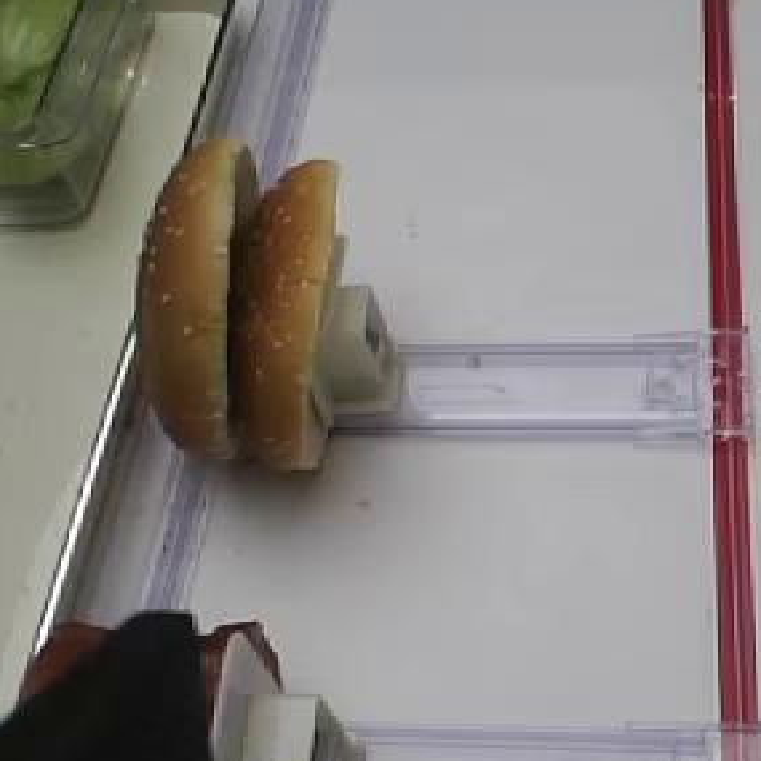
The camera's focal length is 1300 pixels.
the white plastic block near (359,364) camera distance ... 38.7 cm.
